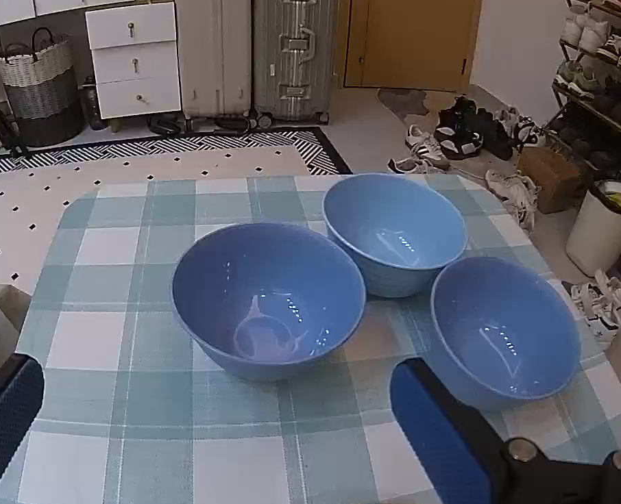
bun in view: No
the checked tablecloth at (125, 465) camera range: 0.37 m
